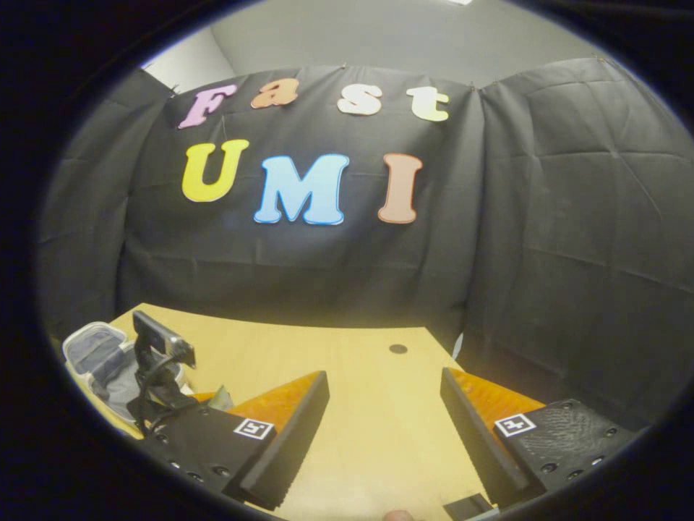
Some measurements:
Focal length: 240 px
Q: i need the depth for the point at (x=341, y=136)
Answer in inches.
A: 29.8 inches.
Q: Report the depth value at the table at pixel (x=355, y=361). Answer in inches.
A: 20.3 inches.
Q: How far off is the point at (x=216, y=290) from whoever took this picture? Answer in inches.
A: 32.1 inches.
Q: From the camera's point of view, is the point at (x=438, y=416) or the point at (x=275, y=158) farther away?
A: The point at (x=275, y=158).
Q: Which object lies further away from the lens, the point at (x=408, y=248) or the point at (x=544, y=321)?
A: The point at (x=408, y=248).
